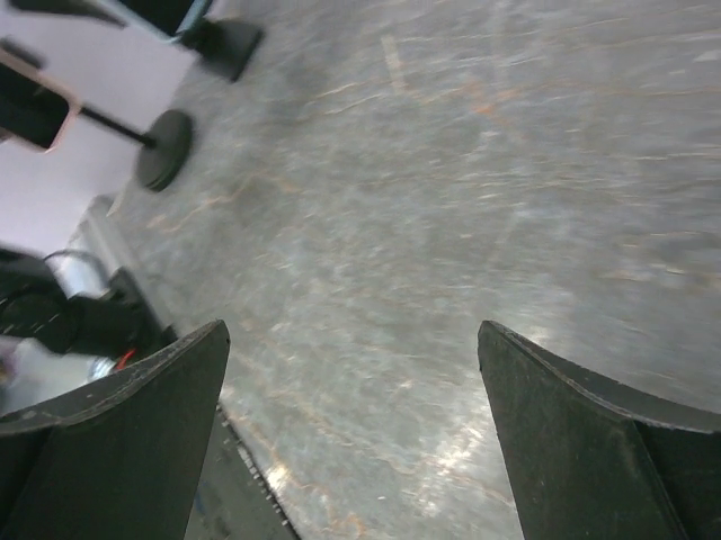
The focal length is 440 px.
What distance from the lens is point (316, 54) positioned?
0.422m

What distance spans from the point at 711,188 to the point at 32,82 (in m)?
0.530

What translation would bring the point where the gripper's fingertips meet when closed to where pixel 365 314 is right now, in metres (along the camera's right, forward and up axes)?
(0.007, 0.150, -0.009)

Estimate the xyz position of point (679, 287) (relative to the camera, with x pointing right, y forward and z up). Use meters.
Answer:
(0.144, 0.196, -0.007)

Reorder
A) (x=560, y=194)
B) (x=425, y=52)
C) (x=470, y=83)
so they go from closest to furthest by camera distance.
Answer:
(x=560, y=194) < (x=470, y=83) < (x=425, y=52)

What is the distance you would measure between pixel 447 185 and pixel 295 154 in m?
0.165

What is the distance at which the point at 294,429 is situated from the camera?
309 mm

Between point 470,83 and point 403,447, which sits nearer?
point 403,447

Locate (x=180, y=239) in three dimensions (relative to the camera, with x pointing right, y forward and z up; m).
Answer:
(-0.195, 0.483, 0.035)

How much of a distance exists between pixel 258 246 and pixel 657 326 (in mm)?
301

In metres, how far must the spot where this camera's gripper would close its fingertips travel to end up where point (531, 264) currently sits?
0.134

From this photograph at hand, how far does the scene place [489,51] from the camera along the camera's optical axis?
0.296 meters

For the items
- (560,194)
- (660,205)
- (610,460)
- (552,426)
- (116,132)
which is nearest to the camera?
(610,460)

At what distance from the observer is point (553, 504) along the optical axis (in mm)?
94

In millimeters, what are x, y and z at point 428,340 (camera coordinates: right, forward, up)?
(42, 265, -42)

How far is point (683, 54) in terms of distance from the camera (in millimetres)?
222

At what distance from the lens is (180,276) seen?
0.461 metres

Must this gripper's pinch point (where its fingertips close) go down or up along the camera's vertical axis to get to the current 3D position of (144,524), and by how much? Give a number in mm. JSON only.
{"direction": "down", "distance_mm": 32}

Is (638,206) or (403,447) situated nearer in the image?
(638,206)

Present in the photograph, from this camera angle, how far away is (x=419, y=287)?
0.279m

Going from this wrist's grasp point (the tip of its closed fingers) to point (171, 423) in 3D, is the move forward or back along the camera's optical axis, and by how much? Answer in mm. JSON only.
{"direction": "back", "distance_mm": 45}

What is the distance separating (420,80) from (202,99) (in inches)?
13.19

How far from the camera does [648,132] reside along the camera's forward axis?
221 mm

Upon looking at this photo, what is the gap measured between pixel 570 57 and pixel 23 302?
44.8cm

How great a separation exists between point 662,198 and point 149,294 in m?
0.478

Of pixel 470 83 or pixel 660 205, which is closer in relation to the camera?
pixel 660 205

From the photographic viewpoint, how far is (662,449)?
0.197ft
